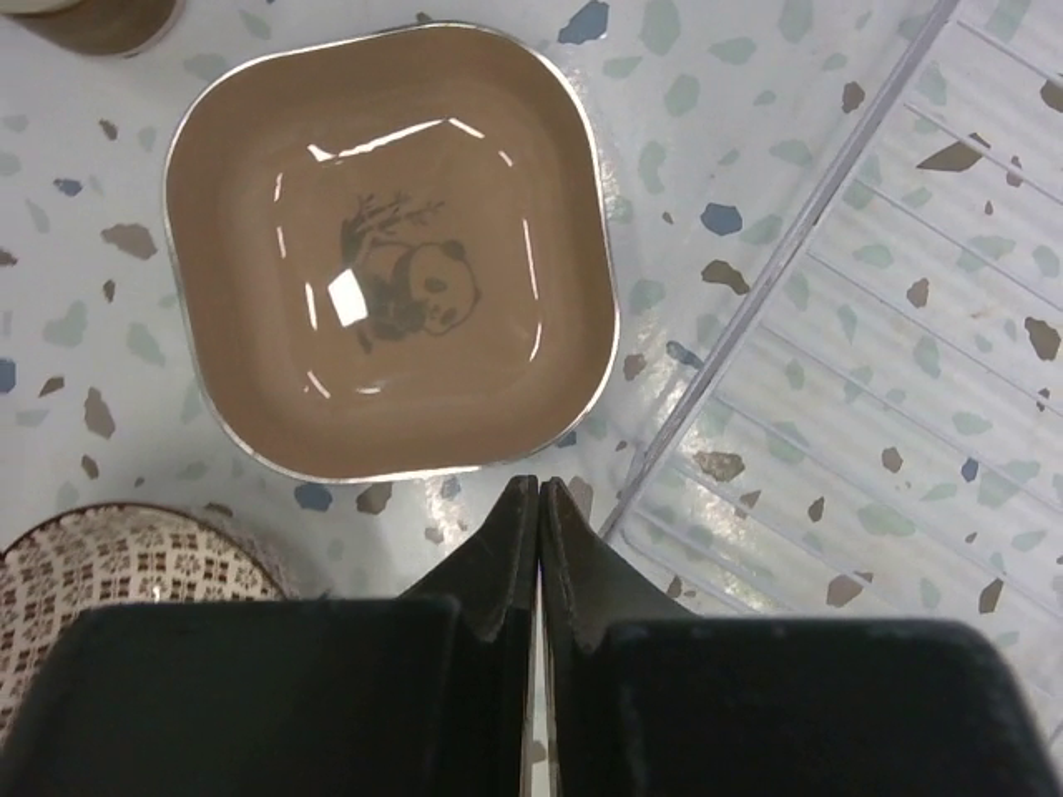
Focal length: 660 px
**narrower than 0.2 m, the brown plate at (389, 244)?**
yes

**How much distance separates the camera from the brown plate at (389, 244) (m)? Digits only.**
0.25

